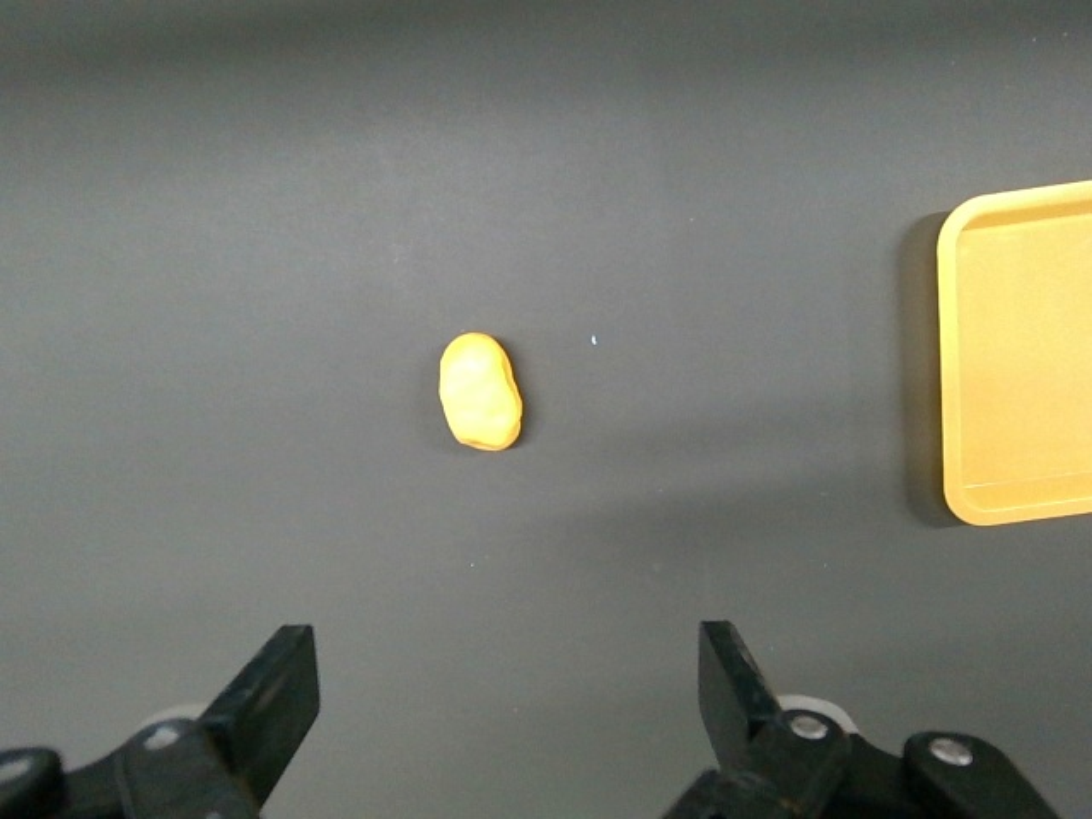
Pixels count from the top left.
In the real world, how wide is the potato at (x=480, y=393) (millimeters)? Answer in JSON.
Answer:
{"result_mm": 62}
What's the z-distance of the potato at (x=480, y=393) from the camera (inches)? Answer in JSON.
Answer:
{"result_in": 19.9}
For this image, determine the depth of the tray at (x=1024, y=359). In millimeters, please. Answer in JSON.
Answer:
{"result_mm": 537}
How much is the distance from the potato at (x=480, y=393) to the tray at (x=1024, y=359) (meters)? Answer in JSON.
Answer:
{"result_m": 0.444}
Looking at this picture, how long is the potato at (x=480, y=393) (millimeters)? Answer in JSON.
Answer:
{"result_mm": 94}
